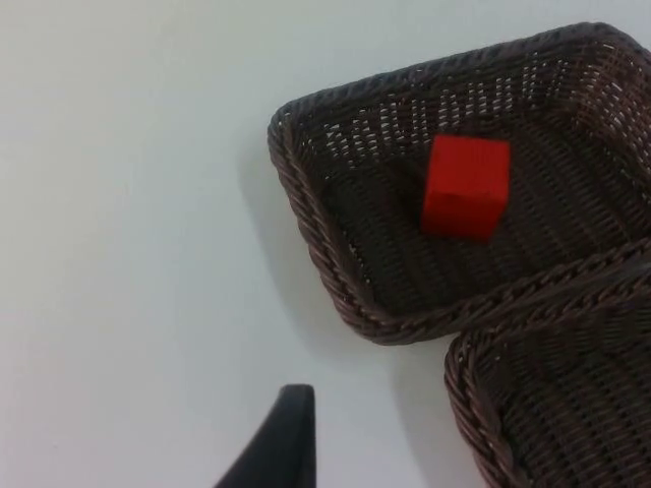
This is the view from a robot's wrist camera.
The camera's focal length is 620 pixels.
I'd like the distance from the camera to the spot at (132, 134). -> Approx. 497mm
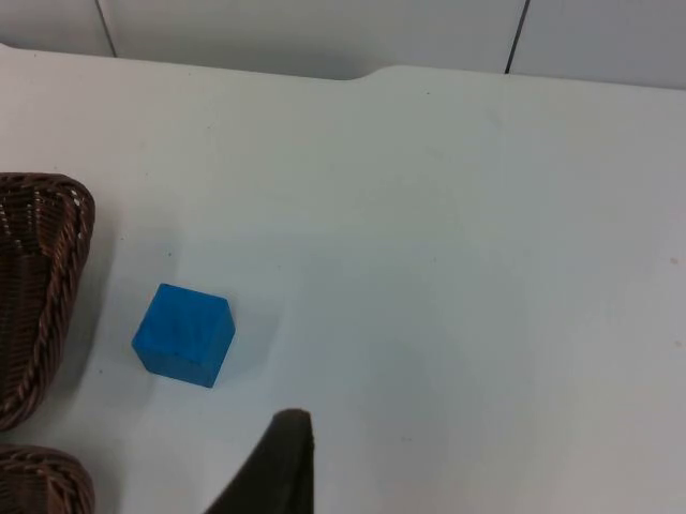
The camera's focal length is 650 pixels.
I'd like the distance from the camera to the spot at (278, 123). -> Approx. 601mm
